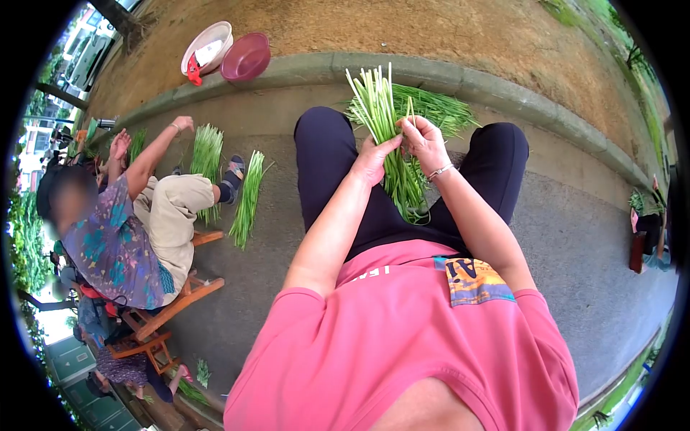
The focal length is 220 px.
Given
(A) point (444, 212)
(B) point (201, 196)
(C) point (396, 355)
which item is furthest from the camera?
(B) point (201, 196)

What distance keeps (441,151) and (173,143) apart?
1.426m

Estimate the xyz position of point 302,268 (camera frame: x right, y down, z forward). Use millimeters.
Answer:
(-66, 74, 319)

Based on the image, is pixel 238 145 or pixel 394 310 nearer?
pixel 394 310

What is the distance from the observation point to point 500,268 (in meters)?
0.273

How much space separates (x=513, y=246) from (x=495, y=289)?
5.02 inches

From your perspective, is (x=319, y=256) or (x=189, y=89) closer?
(x=319, y=256)

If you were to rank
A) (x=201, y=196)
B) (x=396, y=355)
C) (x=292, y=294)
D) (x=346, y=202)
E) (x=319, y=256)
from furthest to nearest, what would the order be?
(x=201, y=196) → (x=346, y=202) → (x=319, y=256) → (x=292, y=294) → (x=396, y=355)

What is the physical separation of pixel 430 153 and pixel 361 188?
0.134m

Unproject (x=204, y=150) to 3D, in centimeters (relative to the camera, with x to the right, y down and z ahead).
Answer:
(-73.0, -34.5, 92.6)

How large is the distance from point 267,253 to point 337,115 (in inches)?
27.93

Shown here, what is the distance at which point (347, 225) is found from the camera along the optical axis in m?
0.366

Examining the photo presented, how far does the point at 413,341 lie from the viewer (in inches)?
7.10

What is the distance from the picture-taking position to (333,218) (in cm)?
35.4

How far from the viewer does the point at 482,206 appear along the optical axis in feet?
0.964

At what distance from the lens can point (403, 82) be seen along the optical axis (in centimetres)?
72.0

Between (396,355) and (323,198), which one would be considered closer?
(396,355)

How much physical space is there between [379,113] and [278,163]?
2.205 feet

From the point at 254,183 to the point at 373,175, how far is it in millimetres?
690

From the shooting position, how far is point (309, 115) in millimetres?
434

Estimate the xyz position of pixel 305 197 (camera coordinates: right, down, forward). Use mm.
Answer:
(-85, -44, 451)

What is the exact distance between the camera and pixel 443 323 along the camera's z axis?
19.0cm

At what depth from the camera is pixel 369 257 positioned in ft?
1.198
